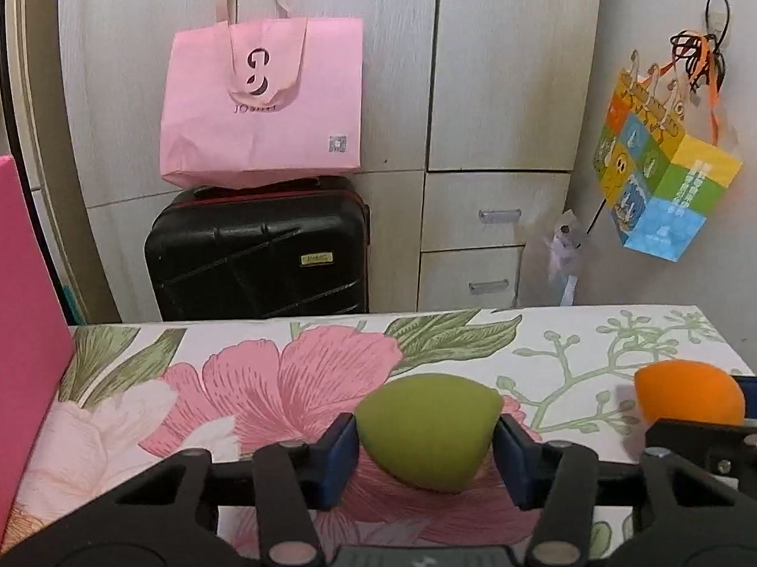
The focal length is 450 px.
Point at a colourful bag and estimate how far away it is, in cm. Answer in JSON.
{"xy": [264, 100], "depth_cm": 58.1}
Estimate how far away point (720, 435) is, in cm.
12.4
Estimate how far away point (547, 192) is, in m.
0.954
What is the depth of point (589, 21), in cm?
71.7
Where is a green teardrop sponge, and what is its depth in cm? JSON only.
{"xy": [424, 426], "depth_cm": 13.4}
